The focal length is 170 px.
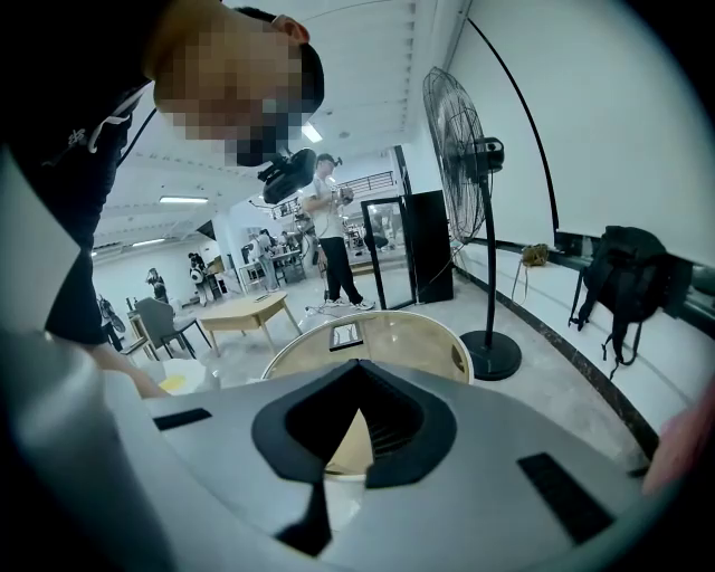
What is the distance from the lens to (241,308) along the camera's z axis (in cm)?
128.8

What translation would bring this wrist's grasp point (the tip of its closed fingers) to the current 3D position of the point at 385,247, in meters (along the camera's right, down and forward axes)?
(0.249, -0.339, 1.438)

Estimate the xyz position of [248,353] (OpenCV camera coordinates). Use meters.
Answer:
(-1.133, 0.770, 1.453)

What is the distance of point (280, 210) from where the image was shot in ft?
15.28

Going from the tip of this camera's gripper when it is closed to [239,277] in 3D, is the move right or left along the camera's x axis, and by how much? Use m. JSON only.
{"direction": "left", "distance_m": 3.785}

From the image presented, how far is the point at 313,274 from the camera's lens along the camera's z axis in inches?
187.00

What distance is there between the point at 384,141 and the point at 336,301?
13.082 ft

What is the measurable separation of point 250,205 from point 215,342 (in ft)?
17.07

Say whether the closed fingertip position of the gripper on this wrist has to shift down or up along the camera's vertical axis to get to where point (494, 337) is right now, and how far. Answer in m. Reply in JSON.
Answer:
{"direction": "down", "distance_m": 0.355}

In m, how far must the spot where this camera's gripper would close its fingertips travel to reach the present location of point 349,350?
0.49

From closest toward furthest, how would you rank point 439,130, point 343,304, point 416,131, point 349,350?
point 349,350, point 439,130, point 343,304, point 416,131

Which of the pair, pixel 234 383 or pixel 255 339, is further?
pixel 255 339

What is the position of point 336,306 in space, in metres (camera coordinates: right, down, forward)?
(-0.303, 0.374, 2.176)

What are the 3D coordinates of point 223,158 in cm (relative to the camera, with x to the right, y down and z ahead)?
(-278.2, -245.9, 244.7)

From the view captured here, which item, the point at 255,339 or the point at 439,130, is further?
the point at 255,339

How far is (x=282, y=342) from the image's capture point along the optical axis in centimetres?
154.3

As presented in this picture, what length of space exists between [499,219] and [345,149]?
153.11 inches

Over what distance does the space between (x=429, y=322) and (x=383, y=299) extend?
3.390ft

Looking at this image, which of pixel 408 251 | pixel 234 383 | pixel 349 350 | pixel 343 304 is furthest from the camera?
pixel 343 304

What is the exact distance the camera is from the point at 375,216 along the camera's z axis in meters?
1.45

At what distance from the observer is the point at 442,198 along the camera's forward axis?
140.3 cm

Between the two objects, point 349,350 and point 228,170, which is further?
point 228,170

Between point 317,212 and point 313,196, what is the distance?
0.590 feet

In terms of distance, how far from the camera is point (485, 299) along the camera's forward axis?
148.0 cm

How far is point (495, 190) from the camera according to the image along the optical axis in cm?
138.2

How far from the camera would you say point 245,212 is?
4.90m

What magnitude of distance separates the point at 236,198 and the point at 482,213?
6021mm
